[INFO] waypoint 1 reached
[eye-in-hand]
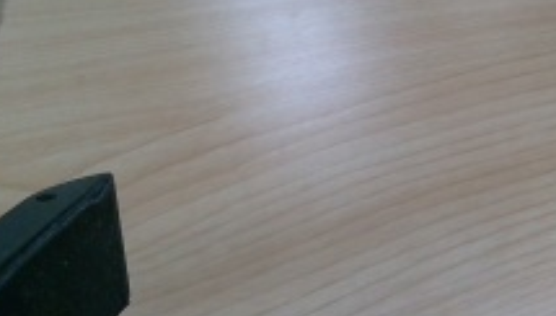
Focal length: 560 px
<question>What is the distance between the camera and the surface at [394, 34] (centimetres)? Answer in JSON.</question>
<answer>{"answer_cm": 22.7}</answer>
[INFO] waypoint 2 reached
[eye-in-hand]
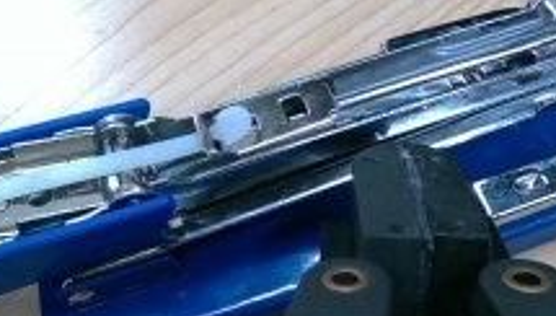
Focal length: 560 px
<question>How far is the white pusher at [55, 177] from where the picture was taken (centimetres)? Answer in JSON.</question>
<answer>{"answer_cm": 10.0}</answer>
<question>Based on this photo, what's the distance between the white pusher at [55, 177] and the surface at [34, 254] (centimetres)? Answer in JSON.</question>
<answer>{"answer_cm": 1.4}</answer>
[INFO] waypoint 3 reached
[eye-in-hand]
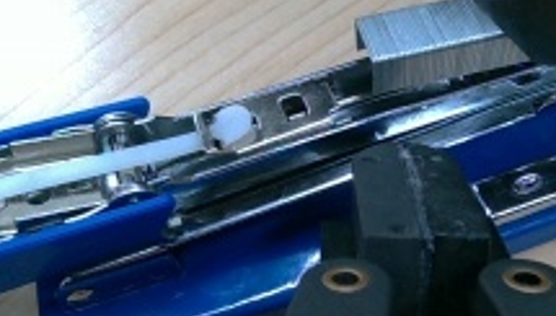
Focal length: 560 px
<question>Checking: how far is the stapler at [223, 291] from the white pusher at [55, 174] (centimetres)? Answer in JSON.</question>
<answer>{"answer_cm": 3.6}</answer>
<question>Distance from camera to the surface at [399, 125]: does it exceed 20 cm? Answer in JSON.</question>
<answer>{"answer": false}</answer>
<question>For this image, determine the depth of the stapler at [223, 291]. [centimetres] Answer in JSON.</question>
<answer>{"answer_cm": 10.6}</answer>
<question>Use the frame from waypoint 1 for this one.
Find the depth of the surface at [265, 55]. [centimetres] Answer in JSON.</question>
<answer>{"answer_cm": 22.0}</answer>
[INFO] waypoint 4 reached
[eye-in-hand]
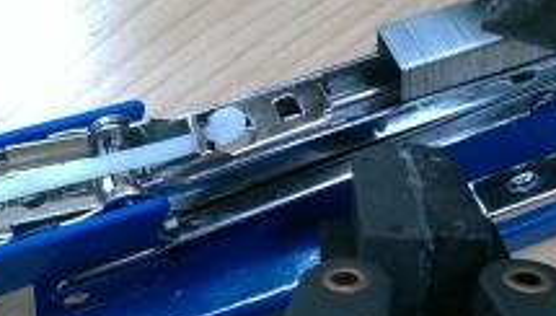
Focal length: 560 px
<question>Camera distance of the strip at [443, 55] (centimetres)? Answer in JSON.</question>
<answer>{"answer_cm": 9.8}</answer>
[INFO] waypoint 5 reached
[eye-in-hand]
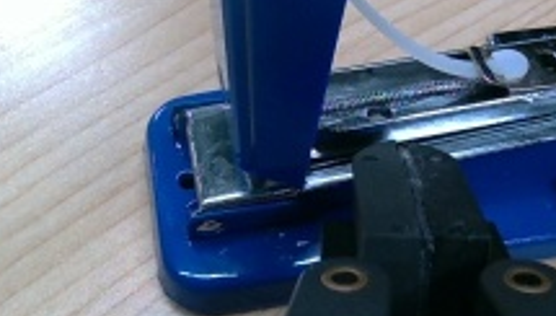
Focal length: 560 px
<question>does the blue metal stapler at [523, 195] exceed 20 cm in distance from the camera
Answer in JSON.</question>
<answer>{"answer": false}</answer>
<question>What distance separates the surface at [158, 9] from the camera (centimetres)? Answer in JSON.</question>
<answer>{"answer_cm": 16.5}</answer>
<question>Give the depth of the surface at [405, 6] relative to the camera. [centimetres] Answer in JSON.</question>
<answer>{"answer_cm": 16.9}</answer>
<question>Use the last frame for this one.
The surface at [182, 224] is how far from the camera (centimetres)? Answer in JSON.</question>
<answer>{"answer_cm": 11.0}</answer>
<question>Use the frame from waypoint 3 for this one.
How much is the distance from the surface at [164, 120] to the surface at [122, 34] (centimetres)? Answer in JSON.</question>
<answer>{"answer_cm": 7.4}</answer>
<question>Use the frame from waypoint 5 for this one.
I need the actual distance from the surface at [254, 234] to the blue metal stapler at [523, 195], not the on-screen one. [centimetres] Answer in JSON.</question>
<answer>{"answer_cm": 5.8}</answer>
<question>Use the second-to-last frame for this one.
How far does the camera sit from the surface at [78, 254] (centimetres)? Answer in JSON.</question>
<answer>{"answer_cm": 9.7}</answer>
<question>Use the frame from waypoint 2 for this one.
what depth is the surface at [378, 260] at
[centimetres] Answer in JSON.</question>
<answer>{"answer_cm": 7.0}</answer>
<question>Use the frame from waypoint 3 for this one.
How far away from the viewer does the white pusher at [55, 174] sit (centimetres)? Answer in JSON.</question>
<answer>{"answer_cm": 9.9}</answer>
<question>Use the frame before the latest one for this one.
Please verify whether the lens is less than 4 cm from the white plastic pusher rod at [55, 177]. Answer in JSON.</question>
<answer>{"answer": false}</answer>
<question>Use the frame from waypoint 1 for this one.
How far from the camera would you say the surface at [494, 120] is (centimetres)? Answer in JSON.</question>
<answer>{"answer_cm": 18.8}</answer>
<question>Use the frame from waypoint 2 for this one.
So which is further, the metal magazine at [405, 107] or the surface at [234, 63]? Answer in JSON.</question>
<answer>{"answer": "surface at [234, 63]"}</answer>
